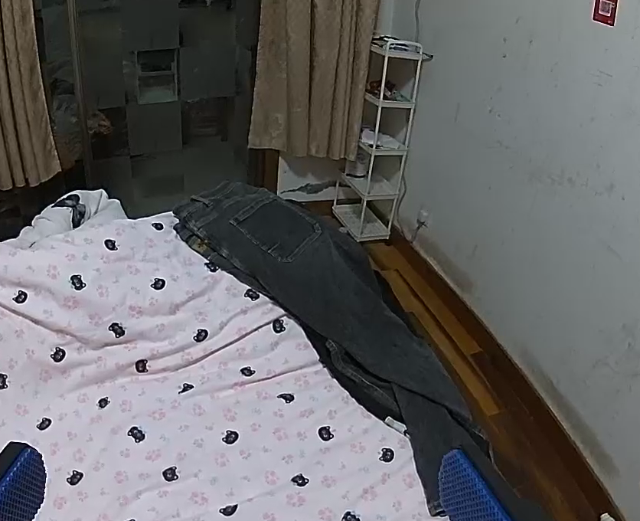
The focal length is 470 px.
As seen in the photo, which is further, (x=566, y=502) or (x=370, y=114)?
(x=370, y=114)

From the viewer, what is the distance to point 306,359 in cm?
88.9

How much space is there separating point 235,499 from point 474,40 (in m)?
1.565

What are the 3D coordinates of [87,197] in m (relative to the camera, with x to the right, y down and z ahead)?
(-0.566, -0.168, 1.059)

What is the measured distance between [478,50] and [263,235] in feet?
3.576

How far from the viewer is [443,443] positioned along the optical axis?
29.75 inches

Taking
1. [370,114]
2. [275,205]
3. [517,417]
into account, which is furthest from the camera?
[370,114]

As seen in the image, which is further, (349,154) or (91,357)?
(349,154)

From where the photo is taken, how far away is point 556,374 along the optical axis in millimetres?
1347

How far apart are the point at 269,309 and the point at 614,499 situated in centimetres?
117.4

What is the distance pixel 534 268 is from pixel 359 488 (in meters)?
1.025

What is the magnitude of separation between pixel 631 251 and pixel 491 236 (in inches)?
23.10

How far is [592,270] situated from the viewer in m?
1.197

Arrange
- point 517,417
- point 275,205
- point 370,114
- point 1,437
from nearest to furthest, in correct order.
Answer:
1. point 1,437
2. point 275,205
3. point 517,417
4. point 370,114

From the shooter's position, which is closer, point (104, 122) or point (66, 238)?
point (66, 238)

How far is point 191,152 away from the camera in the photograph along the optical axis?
76.98 inches

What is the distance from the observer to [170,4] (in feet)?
5.069

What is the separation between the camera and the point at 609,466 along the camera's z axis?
3.645 ft

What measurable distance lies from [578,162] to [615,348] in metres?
0.518

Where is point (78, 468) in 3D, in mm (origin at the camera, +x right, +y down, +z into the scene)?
(-380, 332, 629)

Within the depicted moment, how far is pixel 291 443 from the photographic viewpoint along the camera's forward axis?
0.742 m

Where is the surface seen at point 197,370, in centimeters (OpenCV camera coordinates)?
(-22.4, 20.1, 82.8)

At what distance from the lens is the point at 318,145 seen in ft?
6.472
